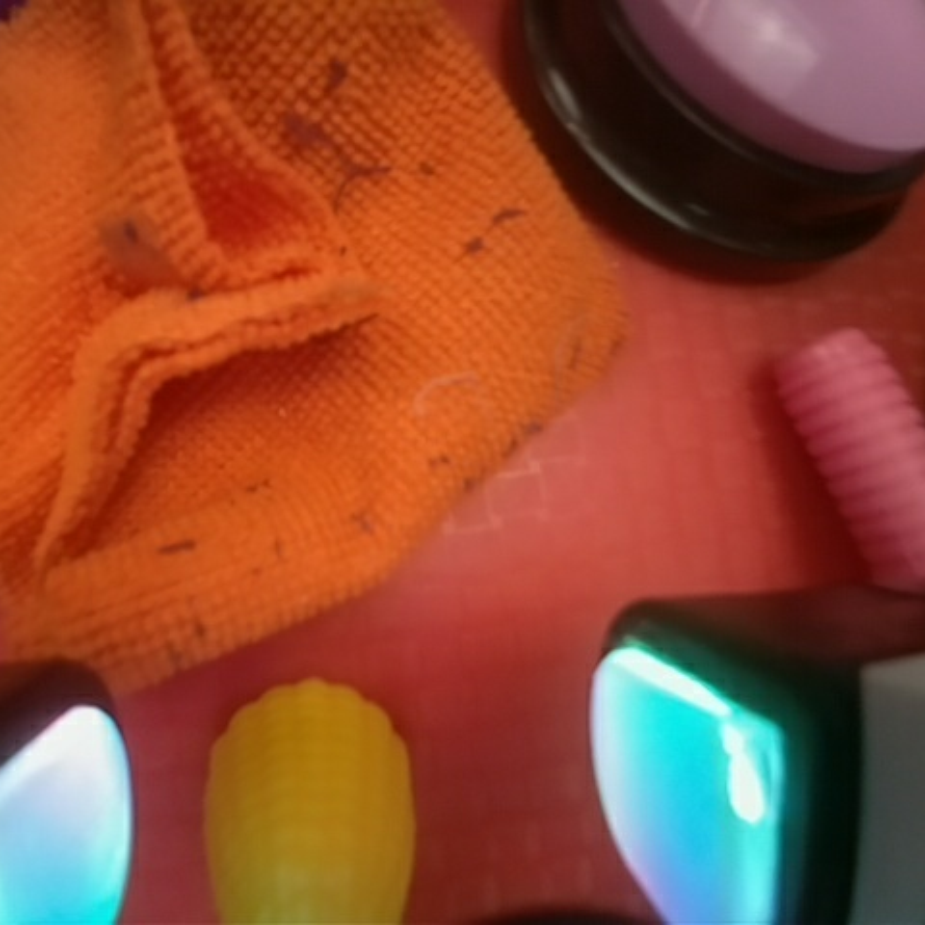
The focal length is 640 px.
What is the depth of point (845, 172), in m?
0.092
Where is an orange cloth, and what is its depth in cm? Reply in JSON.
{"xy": [228, 328], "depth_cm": 7.0}
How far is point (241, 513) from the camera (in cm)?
8.2
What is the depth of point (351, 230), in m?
0.088
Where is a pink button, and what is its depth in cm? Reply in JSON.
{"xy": [787, 78], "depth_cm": 8.6}
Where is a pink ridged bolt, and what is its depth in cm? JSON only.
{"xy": [873, 451], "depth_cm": 9.8}
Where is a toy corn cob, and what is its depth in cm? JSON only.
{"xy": [309, 802], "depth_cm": 8.1}
